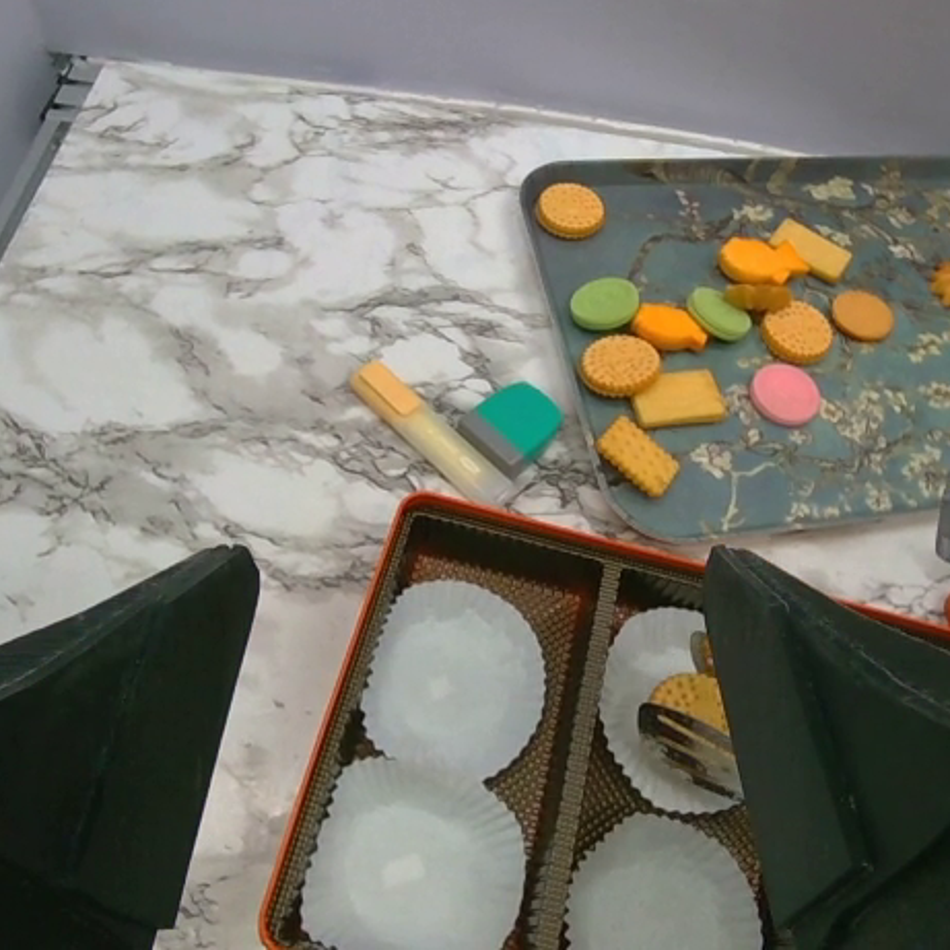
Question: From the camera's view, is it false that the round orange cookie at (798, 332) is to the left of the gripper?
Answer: yes

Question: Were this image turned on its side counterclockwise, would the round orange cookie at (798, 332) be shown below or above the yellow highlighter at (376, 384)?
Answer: above

